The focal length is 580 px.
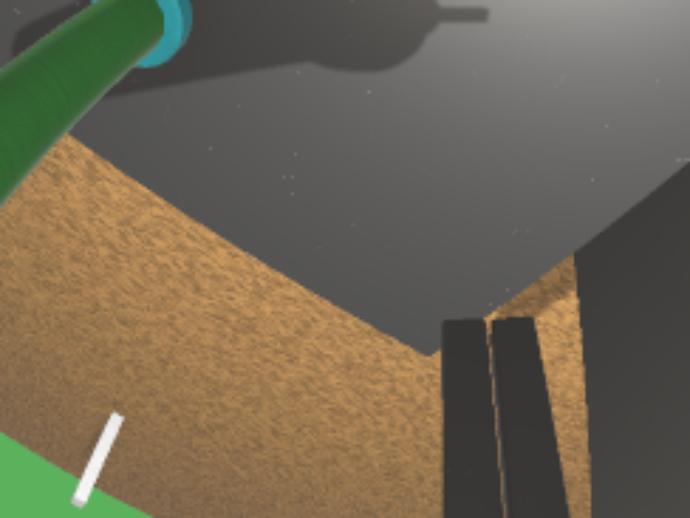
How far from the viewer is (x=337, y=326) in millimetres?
1794

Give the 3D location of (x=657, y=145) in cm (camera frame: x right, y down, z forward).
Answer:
(24.9, -8.7, 41.2)

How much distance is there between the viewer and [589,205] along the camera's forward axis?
18.43 inches

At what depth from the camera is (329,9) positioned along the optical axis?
40.2 centimetres

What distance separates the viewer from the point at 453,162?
0.47 metres

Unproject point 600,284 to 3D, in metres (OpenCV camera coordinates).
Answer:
(0.419, 0.049, 0.896)

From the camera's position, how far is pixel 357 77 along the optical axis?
437 mm

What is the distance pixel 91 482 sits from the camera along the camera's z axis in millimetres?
2475

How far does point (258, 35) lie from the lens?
430 mm

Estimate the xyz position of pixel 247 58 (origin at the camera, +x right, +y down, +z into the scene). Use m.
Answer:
(-0.082, -0.159, 0.447)

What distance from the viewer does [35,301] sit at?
2.19 meters

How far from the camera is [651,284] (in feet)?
2.57
